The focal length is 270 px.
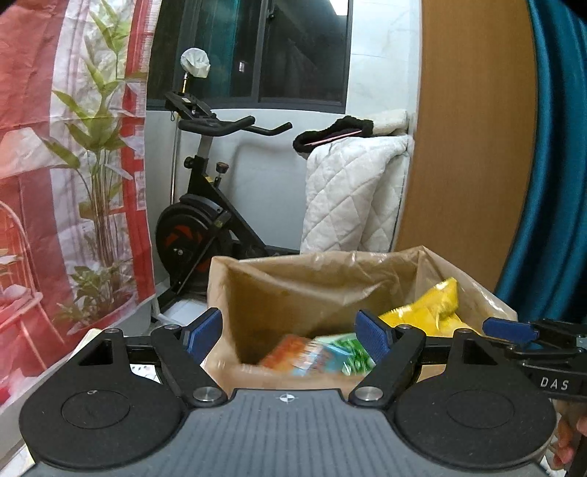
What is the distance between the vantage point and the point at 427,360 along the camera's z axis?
8.4cm

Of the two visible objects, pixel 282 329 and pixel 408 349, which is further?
pixel 282 329

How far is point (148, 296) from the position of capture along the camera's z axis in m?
1.01

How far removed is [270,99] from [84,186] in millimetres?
969

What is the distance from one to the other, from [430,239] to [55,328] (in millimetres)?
1082

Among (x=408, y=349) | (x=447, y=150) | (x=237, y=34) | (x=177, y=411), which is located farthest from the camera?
(x=237, y=34)

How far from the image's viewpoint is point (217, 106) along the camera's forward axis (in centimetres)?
130.3

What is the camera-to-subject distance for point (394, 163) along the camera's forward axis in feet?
2.33

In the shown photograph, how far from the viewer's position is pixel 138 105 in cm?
73.8

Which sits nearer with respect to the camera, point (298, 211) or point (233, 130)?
point (233, 130)

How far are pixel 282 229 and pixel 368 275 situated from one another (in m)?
0.97

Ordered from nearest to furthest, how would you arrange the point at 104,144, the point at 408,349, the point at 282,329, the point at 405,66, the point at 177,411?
1. the point at 177,411
2. the point at 408,349
3. the point at 282,329
4. the point at 104,144
5. the point at 405,66

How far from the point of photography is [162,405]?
0.174 feet

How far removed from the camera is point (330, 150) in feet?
2.60

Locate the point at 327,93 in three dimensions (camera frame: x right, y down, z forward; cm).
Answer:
(20.0, -71.2, 112.1)

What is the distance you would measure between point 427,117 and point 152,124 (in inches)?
47.89

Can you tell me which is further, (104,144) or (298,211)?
(298,211)

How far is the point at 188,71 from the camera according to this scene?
1.22 metres

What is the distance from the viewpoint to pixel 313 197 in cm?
79.8

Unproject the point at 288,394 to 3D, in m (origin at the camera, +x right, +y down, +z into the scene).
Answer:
(0.001, 0.036, 0.061)

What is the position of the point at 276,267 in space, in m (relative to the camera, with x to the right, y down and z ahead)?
(-0.010, 0.023, 0.314)

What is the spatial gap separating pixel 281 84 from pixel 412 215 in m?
1.00

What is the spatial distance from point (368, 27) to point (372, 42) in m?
0.08
